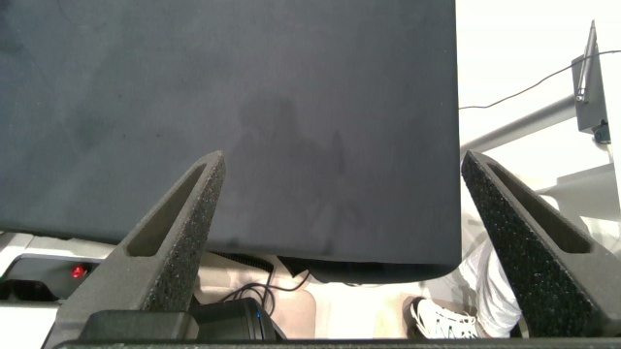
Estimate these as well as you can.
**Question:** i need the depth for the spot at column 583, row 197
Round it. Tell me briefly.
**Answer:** Roughly 73 centimetres from the viewpoint.

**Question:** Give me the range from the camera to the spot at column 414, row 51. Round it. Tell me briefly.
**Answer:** 43 centimetres or so.

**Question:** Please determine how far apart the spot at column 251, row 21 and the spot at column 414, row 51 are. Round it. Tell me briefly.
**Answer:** 22 centimetres or so.

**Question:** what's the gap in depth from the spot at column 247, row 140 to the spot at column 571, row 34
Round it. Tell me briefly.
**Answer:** by 31 centimetres

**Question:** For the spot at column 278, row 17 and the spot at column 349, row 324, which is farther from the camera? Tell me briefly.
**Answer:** The spot at column 349, row 324 lies farther out.

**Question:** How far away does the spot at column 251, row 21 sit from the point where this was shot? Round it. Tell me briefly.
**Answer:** It's roughly 39 centimetres from the lens.

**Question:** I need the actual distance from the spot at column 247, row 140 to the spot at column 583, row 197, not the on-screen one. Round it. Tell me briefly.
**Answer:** Just about 80 centimetres.

